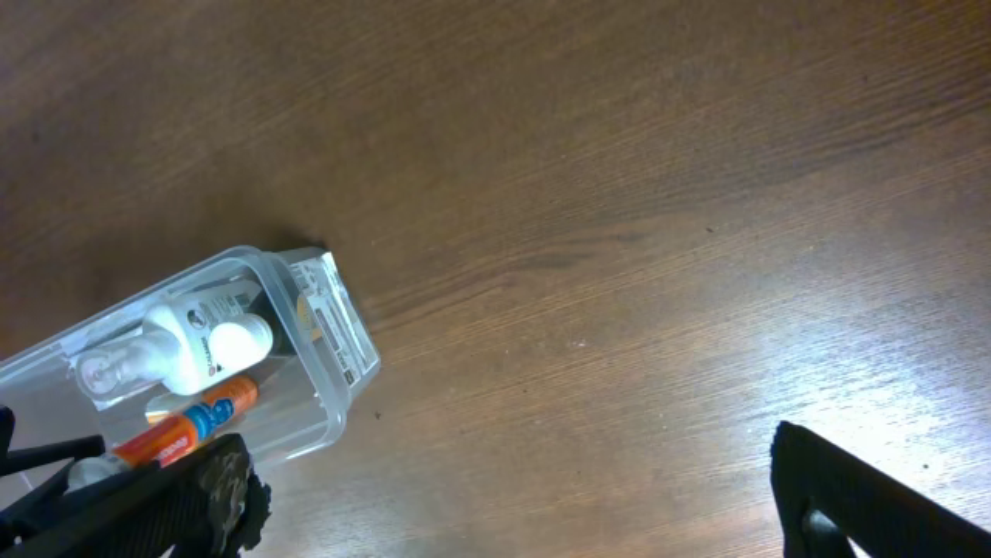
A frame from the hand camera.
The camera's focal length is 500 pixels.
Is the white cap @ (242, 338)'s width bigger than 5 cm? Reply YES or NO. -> NO.
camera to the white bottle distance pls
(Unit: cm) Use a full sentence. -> In camera coordinates, the white bottle has a depth of 30.6 cm.
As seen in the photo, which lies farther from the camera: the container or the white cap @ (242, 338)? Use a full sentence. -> Of the container and the white cap @ (242, 338), the more remote from the camera is the container.
